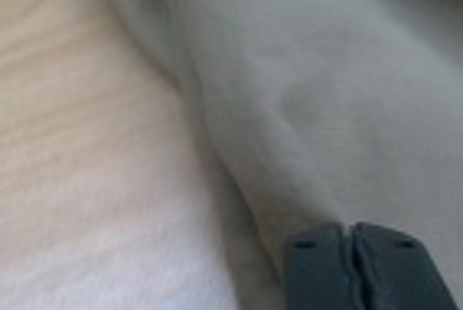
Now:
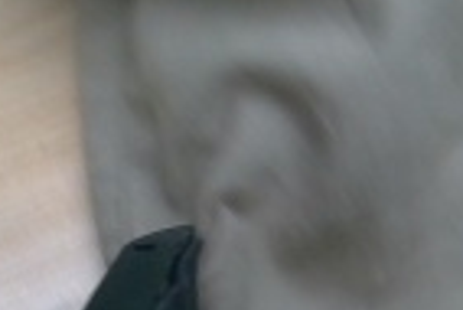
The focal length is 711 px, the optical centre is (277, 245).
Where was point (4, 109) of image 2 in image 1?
[131, 71]
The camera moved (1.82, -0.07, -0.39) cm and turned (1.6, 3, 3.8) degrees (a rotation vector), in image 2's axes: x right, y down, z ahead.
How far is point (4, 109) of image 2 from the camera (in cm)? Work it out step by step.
Match in image 1: (131, 71)
Lens distortion: small
Corrected for the turn = (131, 71) rotated by (-1.6, -3, -3.8) degrees = (82, 101)
Disparity in x = 82 - 4 = 78 px
Pixels from centre = 82 - 277 = -195 px
Depth = (focal length * move right - pixels from centre * move ahead) / disparity = (711 * 1.82 - (-195) * (-0.39)) / 78 = (1294.02 - 76.05) / 78 = 1217.97 / 78 = 15.6 cm
